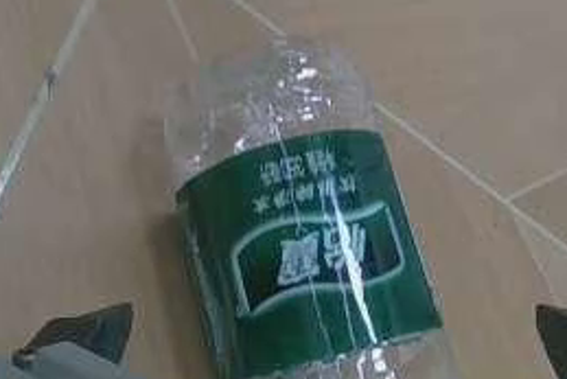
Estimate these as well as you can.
Looking through the camera, the green label at x=301, y=248 is about 21 cm away.
The span of the green label at x=301, y=248 from edge to edge is 6 cm.
